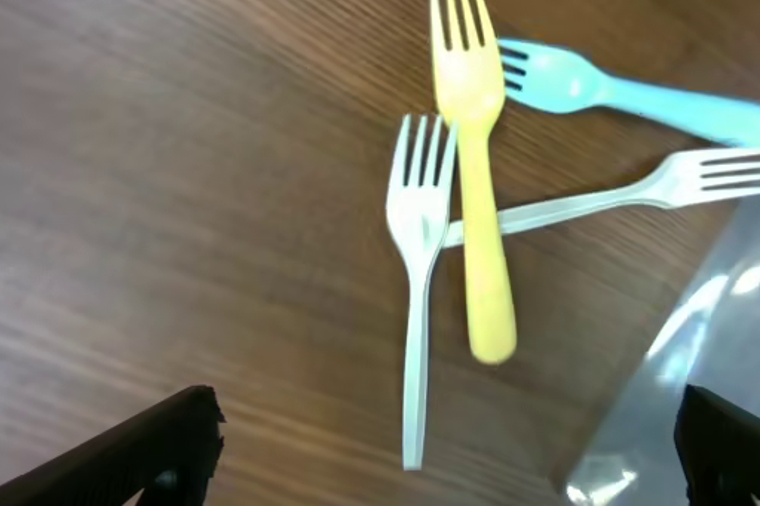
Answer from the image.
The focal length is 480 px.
Looking through the wrist camera, the vertical separation between the gripper's forward line and the pale blue handle near (738, 122) is 2.3 centimetres up.
In the end effector frame, the vertical misalignment between the approach axis and the yellow fork near (468, 67) is 5.1 centimetres up.
In the wrist camera view, aligning the jaws with the blue fork near (557, 82) takes a move of 4.5 centimetres right and 4.3 centimetres up.
To line the gripper up with the yellow utensil handle near (490, 315), it needs to move 1.8 centimetres right.
The white fork near (682, 184) is located 18.1 centimetres from the end effector's fingertips.
The pale blue handle near (738, 122) lies to the gripper's right.
Measured along the approach axis, the fingertips are short of the yellow fork near (468, 67) by 11.5 centimetres.
The left-right offset of the yellow fork near (468, 67) with respect to the end effector is 0.7 centimetres right.
